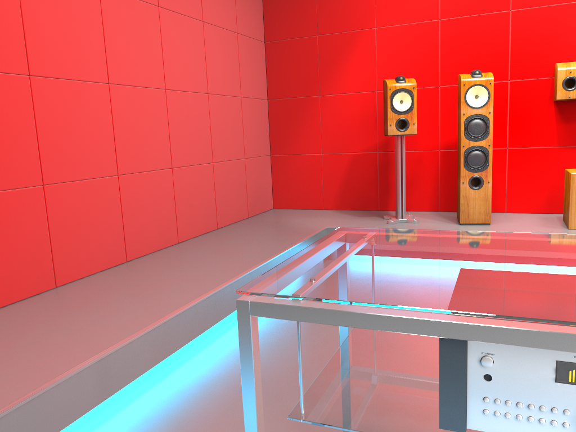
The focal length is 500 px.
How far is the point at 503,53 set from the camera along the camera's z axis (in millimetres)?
3706

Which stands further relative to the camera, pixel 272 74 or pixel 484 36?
pixel 272 74

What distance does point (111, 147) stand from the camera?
2.74 metres

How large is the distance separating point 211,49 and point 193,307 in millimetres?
2234

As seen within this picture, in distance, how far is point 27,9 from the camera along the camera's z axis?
7.37 ft

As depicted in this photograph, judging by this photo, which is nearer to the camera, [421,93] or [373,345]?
[373,345]

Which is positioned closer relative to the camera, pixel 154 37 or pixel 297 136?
pixel 154 37

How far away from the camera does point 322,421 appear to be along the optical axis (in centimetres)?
79

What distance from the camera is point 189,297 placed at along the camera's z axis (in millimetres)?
2184

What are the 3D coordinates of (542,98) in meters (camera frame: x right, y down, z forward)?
(1.87, -0.86, 3.66)

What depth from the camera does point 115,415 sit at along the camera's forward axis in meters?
1.73

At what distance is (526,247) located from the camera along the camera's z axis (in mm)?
991

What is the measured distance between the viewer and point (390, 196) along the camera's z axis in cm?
422

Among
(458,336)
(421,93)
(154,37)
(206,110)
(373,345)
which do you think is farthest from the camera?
(421,93)

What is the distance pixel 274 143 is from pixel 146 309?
2.76m

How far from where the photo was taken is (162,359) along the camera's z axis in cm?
191

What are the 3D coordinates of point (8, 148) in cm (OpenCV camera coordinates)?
(-122, -30, 217)

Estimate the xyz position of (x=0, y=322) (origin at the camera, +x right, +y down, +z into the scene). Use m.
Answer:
(-1.15, 0.42, 1.99)

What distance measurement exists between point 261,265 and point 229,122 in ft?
5.32

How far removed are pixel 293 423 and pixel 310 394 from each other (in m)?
0.84

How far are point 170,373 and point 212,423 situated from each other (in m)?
0.44

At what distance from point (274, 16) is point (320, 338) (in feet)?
10.2

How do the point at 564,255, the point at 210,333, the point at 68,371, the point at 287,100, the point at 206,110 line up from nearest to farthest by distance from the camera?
the point at 564,255, the point at 68,371, the point at 210,333, the point at 206,110, the point at 287,100
